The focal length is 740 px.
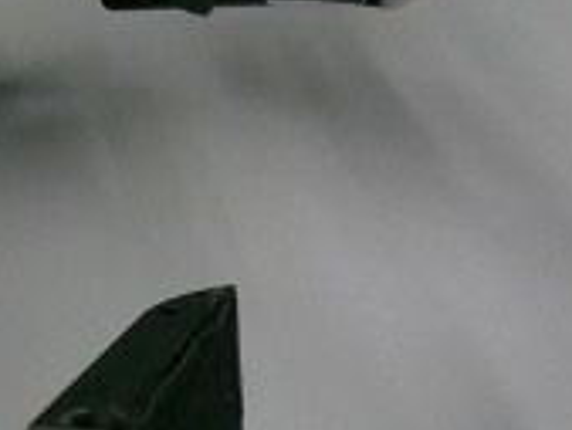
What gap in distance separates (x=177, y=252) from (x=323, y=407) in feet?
0.313

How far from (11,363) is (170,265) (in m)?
0.063

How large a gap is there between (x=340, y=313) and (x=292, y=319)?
0.054ft

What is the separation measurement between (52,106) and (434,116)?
0.193 meters

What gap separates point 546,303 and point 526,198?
0.047 m

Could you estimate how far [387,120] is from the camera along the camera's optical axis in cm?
30.4

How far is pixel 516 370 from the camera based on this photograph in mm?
206

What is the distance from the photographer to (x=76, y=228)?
31.5cm

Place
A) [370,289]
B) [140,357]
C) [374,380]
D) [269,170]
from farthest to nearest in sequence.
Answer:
[269,170] > [370,289] > [374,380] > [140,357]

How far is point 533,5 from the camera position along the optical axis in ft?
1.086

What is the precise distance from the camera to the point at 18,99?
39.9cm

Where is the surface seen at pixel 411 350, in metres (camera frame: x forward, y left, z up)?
(0.223, -0.039, -0.042)

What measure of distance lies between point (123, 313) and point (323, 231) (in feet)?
0.251

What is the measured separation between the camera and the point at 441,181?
0.271 metres

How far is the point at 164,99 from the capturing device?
363 mm

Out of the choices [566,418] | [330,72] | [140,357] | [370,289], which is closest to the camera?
[140,357]

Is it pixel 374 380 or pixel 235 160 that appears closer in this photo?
pixel 374 380

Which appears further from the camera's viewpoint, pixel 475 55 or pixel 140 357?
pixel 475 55

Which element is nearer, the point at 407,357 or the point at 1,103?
the point at 407,357

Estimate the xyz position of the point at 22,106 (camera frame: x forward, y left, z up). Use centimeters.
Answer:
(39.3, 12.6, 5.2)

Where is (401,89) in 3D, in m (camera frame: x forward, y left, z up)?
(0.316, -0.050, 0.053)

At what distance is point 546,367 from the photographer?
8.01 inches

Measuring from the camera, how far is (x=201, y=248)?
284 millimetres
